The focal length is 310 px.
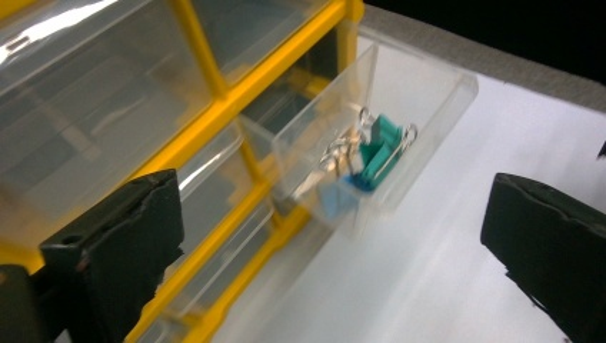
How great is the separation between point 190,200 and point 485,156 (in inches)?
14.06

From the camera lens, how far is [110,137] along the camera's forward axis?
0.472 ft

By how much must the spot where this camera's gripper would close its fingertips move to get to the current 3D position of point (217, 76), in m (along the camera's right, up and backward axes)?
(-0.056, 0.060, -0.056)

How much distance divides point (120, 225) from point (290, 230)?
0.281 meters

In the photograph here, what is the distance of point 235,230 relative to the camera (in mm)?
253

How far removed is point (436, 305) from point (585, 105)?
1.260 meters

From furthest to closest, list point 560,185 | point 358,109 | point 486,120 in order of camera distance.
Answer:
point 486,120
point 560,185
point 358,109

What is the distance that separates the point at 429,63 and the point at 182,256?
0.726 feet

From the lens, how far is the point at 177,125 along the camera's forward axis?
16.8 cm

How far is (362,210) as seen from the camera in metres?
0.176

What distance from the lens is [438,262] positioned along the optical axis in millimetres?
328

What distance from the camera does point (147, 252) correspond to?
72 millimetres

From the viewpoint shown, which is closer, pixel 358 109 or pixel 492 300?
pixel 358 109

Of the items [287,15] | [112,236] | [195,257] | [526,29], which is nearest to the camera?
[112,236]

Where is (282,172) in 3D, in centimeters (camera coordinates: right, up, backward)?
(-1.5, 0.0, -21.7)

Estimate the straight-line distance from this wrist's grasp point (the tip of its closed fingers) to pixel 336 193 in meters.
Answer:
0.074

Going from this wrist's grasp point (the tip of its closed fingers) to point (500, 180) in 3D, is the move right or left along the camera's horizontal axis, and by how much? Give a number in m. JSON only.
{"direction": "right", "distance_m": 0.043}

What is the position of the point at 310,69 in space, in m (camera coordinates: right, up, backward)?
(0.008, 0.101, -0.305)

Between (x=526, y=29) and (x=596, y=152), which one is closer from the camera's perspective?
(x=596, y=152)

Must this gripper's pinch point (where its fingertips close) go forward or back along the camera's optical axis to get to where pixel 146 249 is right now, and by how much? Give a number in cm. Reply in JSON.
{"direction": "back", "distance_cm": 4.2}

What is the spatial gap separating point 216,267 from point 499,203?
0.711 feet

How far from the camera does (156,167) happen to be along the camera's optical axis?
16.4 centimetres

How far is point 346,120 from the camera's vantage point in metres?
0.259

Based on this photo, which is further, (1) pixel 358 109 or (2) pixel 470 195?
(2) pixel 470 195

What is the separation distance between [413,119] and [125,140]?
21.1 cm

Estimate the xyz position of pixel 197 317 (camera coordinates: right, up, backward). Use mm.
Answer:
(-97, -135, -285)

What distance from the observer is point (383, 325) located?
302mm
